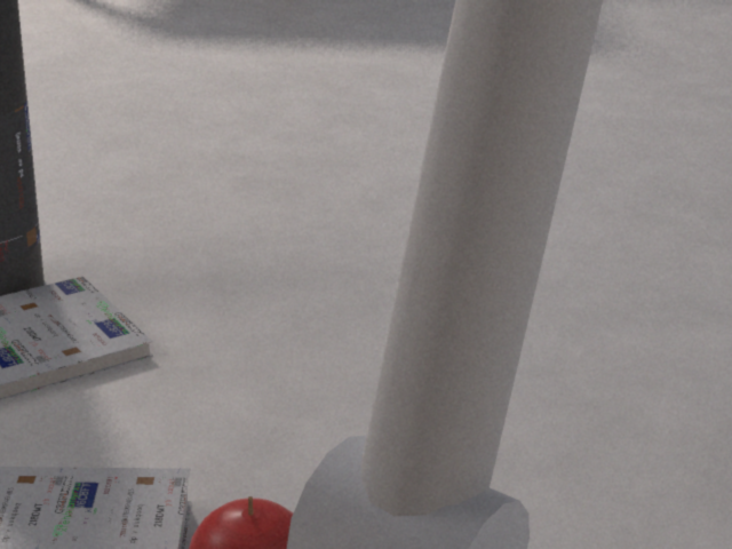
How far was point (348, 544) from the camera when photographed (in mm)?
382

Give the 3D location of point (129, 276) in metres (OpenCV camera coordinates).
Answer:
(-0.195, 0.001, 0.994)

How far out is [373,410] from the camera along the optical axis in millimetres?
389

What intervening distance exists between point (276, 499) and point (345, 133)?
0.66 m

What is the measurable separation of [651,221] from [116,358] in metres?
0.53

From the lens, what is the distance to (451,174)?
35.8 cm

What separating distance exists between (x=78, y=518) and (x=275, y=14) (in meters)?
1.23

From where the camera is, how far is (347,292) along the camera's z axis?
981mm

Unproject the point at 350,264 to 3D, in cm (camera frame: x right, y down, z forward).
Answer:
(-1.3, -0.8, 102.7)

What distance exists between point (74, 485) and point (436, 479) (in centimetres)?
37.6

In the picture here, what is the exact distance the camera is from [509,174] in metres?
0.35

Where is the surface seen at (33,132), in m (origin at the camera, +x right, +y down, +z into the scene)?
(-0.359, -0.154, 1.297)

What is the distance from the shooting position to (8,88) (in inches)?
34.45

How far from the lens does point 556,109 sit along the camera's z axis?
1.160 ft

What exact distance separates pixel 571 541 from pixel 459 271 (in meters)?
0.39

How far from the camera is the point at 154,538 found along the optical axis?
65.5cm

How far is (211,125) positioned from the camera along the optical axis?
1334 mm

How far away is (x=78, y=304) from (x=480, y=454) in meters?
0.60
